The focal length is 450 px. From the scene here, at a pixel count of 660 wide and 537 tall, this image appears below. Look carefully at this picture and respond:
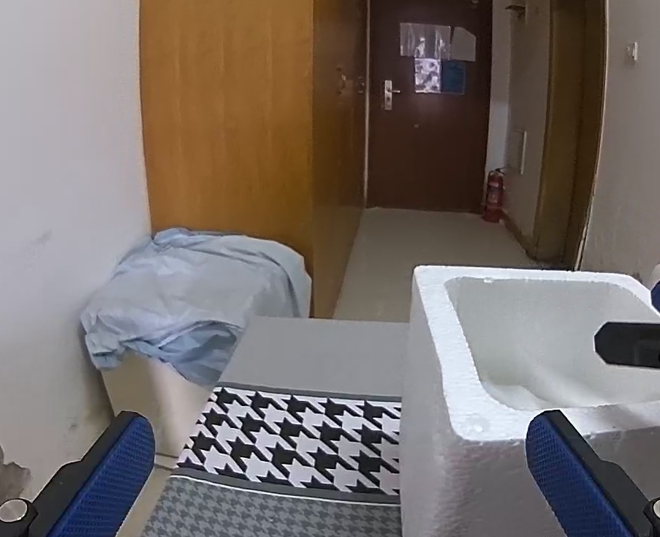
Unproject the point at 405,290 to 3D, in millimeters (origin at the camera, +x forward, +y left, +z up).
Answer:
(2410, -407, -120)

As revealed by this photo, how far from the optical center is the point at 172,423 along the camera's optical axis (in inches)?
45.31

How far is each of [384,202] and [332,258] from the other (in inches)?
82.71

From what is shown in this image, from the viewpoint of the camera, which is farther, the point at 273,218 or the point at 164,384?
the point at 273,218

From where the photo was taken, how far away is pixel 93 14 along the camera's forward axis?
1.013 m

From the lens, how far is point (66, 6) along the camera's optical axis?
35.00 inches

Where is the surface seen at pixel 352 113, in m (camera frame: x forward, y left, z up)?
(2.562, -0.132, 0.917)

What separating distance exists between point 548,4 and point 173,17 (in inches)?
92.90

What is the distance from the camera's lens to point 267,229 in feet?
4.828

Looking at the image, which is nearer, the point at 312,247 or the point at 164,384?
the point at 164,384

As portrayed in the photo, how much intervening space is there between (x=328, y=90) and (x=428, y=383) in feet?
5.152

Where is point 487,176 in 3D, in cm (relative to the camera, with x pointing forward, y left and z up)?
(371.4, -136.8, 80.7)

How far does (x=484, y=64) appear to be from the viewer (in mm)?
3364

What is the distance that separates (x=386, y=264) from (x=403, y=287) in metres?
0.335

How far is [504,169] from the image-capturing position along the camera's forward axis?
3584 mm

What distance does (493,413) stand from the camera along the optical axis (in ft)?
0.539

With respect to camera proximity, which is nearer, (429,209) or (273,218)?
(273,218)

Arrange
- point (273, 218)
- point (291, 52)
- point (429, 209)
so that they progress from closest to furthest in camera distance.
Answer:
point (291, 52)
point (273, 218)
point (429, 209)

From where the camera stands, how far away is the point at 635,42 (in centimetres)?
137.5

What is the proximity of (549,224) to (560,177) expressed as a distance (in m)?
0.327

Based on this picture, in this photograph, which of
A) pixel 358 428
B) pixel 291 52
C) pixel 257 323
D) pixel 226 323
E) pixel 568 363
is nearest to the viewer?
pixel 568 363

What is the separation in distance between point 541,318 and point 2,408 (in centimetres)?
108.8

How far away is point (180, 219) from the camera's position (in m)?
1.504
